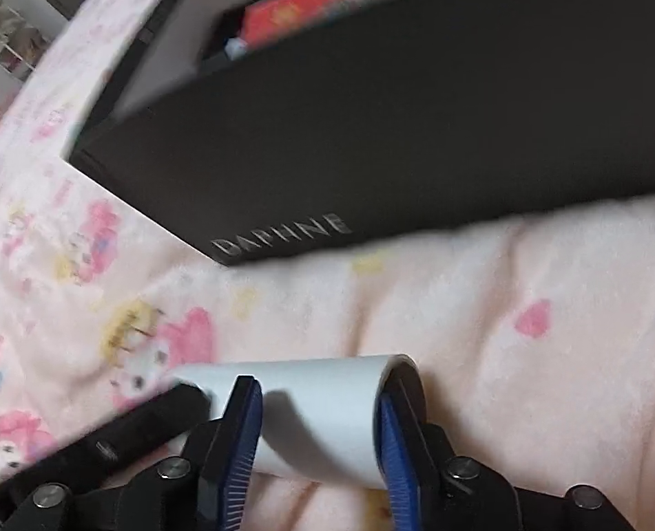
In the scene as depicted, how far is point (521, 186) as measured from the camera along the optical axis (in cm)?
14.4

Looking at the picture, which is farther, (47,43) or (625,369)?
(47,43)

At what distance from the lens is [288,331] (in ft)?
0.58

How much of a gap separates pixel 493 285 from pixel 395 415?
0.237 feet

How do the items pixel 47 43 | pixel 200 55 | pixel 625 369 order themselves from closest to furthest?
pixel 625 369 < pixel 200 55 < pixel 47 43

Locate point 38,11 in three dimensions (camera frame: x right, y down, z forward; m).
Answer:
(-1.934, -1.752, 1.993)

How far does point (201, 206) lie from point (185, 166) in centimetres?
2.8

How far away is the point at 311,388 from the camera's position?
11.8cm

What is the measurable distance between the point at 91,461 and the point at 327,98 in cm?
13.1

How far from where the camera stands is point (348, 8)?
0.303 feet

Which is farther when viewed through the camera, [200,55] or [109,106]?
[200,55]

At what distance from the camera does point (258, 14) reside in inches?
7.81

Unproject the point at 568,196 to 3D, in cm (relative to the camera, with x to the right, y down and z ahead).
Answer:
(9.4, -2.7, 14.5)

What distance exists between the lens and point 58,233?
0.34m

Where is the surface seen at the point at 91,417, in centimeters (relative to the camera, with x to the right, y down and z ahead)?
(-14.1, 9.0, 21.4)

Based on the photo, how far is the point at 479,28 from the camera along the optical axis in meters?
0.09

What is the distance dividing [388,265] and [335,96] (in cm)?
7.6

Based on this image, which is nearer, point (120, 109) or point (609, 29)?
point (609, 29)

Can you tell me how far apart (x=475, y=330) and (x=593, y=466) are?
0.06 m

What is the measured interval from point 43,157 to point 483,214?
0.55 metres

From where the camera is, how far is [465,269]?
155 millimetres

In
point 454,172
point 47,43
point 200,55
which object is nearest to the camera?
point 454,172

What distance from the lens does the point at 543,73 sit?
0.10 meters
